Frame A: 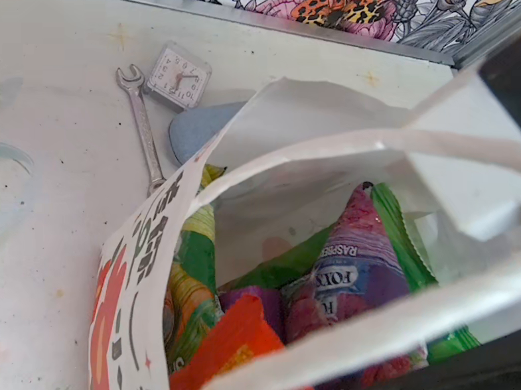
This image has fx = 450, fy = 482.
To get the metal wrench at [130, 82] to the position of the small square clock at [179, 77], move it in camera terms 5.1 centimetres to the right, 0.6 centimetres up and 0.6 centimetres forward.
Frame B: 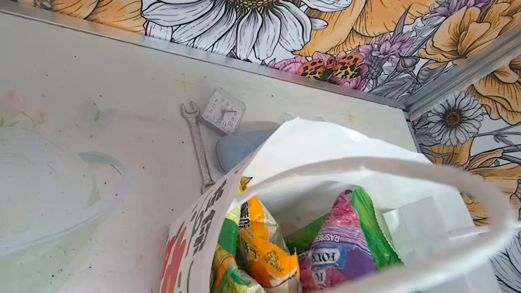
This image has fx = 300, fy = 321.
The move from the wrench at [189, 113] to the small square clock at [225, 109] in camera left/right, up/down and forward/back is 5.5 centimetres to the right, 0.8 centimetres up and 0.8 centimetres forward.
